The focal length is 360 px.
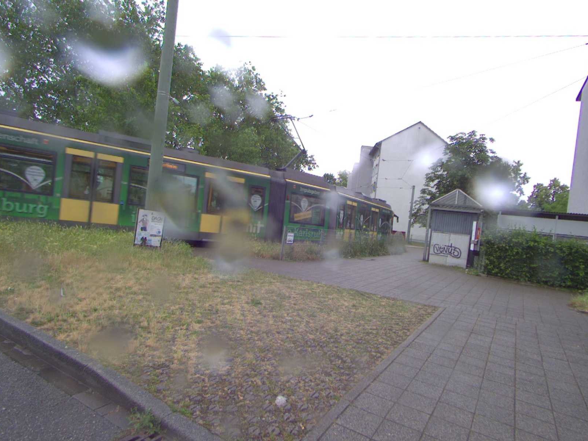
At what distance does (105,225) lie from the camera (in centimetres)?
1174

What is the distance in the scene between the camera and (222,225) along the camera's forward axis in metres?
13.7

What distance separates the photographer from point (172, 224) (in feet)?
42.0

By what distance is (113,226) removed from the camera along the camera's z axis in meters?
11.9

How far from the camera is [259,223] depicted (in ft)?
47.5

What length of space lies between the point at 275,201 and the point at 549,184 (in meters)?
75.1

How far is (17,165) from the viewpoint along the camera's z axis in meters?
10.6

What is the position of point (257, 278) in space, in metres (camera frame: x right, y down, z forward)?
(-0.82, 1.24, 8.10)

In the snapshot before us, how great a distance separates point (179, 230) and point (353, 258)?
7.37 meters

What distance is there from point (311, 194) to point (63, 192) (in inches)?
363

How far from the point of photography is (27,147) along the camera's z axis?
10.7 m

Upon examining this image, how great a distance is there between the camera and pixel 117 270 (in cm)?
711

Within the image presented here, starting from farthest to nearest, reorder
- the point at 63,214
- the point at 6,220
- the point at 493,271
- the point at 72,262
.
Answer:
the point at 493,271
the point at 63,214
the point at 6,220
the point at 72,262

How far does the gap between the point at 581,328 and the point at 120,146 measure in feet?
42.7

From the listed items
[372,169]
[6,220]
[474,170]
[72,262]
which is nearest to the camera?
[72,262]

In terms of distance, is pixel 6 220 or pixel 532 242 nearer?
pixel 6 220

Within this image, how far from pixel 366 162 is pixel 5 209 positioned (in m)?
57.4

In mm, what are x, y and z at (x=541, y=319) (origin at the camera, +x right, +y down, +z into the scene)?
(4789, 1840, 6773)

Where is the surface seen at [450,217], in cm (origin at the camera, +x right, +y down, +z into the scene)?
(688, -15, 1568)

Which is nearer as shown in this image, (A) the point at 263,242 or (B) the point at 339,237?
(A) the point at 263,242

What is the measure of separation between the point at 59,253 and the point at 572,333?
965 cm

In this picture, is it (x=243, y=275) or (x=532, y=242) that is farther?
(x=532, y=242)

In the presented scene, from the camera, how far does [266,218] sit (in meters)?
14.6
